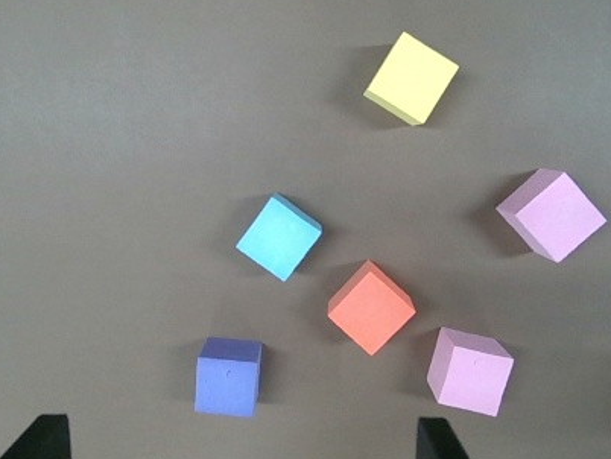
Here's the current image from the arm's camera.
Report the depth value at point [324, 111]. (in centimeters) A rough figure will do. ~61 centimeters
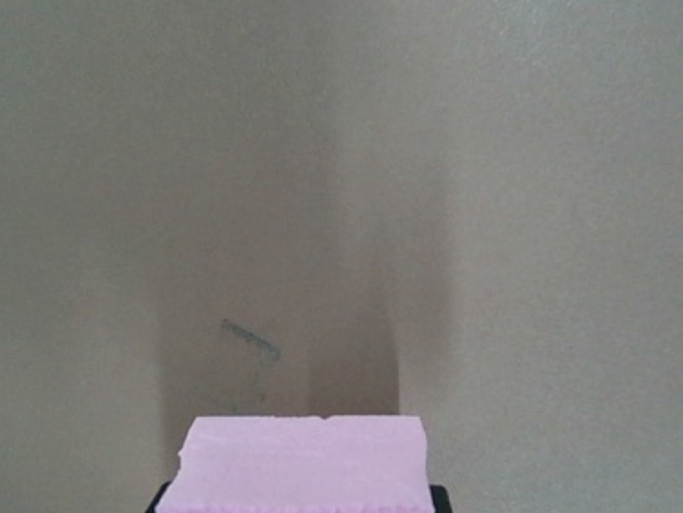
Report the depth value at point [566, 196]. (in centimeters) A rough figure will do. ~20 centimeters
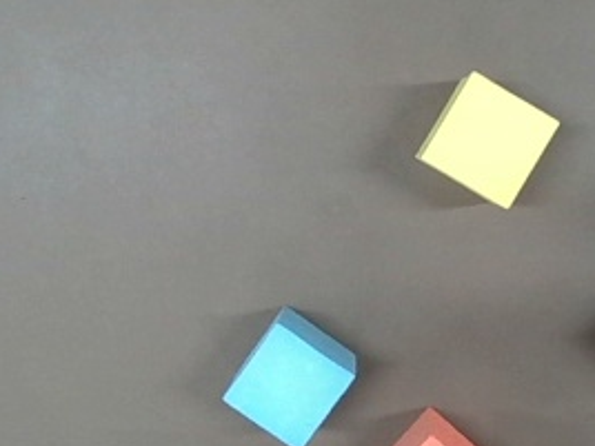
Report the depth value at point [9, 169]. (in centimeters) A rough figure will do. ~59 centimeters
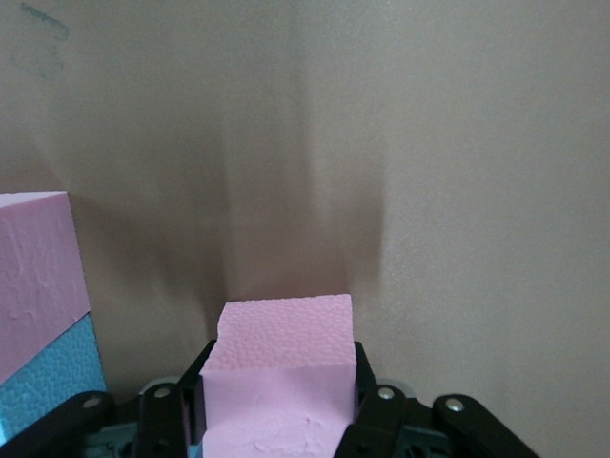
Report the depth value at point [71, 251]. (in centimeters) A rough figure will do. ~17 centimeters
